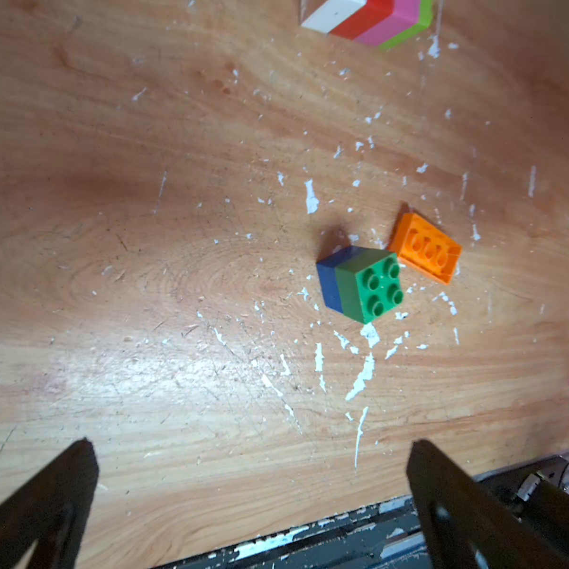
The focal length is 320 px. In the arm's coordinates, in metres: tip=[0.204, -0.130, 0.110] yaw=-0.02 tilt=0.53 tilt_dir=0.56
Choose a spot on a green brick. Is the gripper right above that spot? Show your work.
Green brick: pixel (376, 285)
Where the gripper would land: (175, 341)
Error right in the picture ≈ 0.105 m
Error up in the picture ≈ 0.028 m
Picture right, in the arm's axes = (cos(yaw), sin(yaw)) = (cos(-0.02), sin(-0.02)) = (1.000, -0.020)
Picture up, in the arm's axes = (-sin(yaw), cos(yaw)) = (0.020, 1.000)
Move = error right × picture right + error up × picture up = 0.105 × (1.000, -0.020) + 0.028 × (0.020, 1.000) = (0.106, 0.026) m
New position = tip + move = (0.204, -0.130) + (0.106, 0.026) = (0.310, -0.104) m
Length of the move = √(0.106² + 0.026²) = 0.109 m
Lined up (within 0.02 m)? 0.109 ≥ 0.02, so no
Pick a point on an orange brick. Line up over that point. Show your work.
Orange brick: pixel (428, 250)
Where the gripper would land: (175, 341)
Error right in the picture ≈ 0.192 m
Error up in the picture ≈ 0.040 m
Picture right, in the arm's axes = (cos(yaw), sin(yaw)) = (cos(-0.02), sin(-0.02)) = (1.000, -0.020)
Picture up, in the arm's axes = (-sin(yaw), cos(yaw)) = (0.020, 1.000)
Move = error right × picture right + error up × picture up = 0.192 × (1.000, -0.020) + 0.040 × (0.020, 1.000) = (0.193, 0.036) m
New position = tip + move = (0.204, -0.130) + (0.193, 0.036) = (0.397, -0.094) m
Length of the move = √(0.193² + 0.036²) = 0.196 m
Lined up before moving (within 0.02 m)? 0.196 ≥ 0.02, so no
